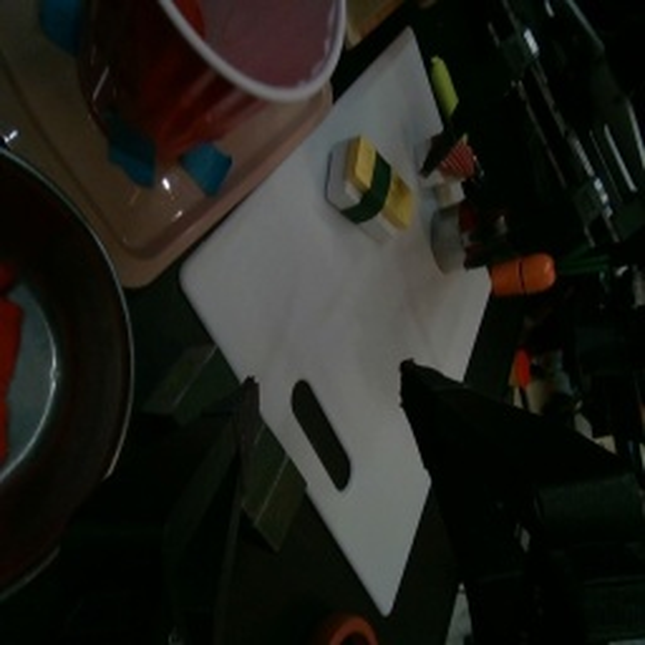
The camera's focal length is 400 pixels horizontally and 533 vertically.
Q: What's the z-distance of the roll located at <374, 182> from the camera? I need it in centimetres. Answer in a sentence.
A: The estimated depth of the roll located at <374, 182> from the camera is 30.0 cm.
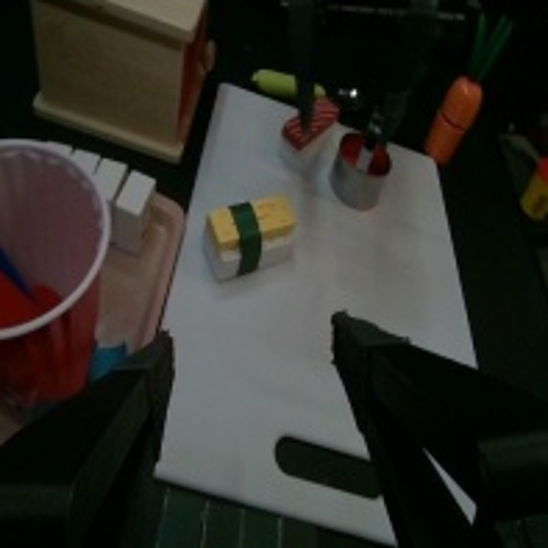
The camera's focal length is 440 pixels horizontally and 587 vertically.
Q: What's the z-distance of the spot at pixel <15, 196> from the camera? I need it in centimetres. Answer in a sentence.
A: The estimated depth of the spot at pixel <15, 196> from the camera is 25.3 cm.
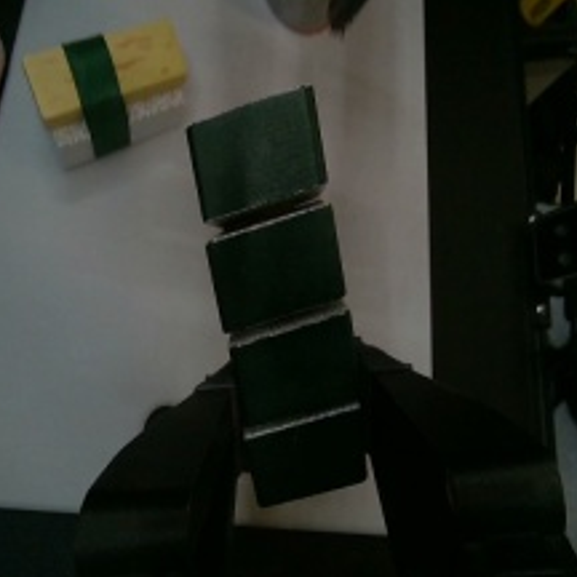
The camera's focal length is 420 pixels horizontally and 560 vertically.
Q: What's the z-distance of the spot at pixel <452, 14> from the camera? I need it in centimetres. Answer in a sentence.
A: The estimated depth of the spot at pixel <452, 14> from the camera is 37.8 cm.
